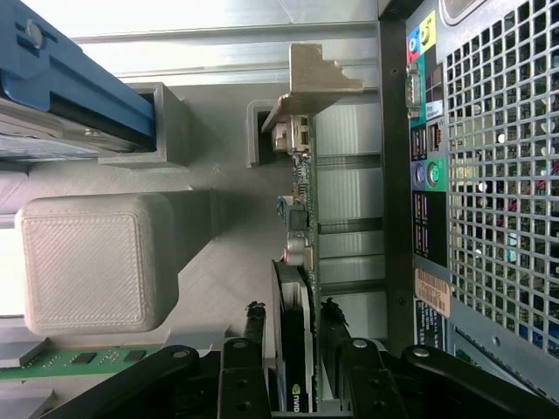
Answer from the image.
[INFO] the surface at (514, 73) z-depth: 11.3 centimetres
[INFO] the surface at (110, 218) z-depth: 6.7 centimetres
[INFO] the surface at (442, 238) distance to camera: 16.7 centimetres
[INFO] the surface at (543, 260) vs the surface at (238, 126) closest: the surface at (543, 260)
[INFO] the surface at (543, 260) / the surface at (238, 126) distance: 15.9 centimetres
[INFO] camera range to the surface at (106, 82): 11.7 centimetres
